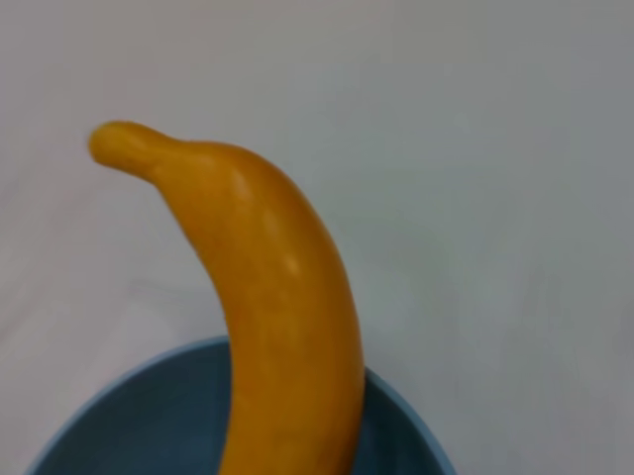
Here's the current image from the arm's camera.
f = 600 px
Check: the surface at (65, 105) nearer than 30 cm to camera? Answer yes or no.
no
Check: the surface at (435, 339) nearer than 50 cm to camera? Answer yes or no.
yes
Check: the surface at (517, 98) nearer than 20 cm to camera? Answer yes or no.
no
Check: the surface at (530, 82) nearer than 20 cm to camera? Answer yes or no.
no
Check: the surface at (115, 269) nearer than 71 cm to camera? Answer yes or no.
yes
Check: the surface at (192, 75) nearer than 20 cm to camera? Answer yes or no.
no
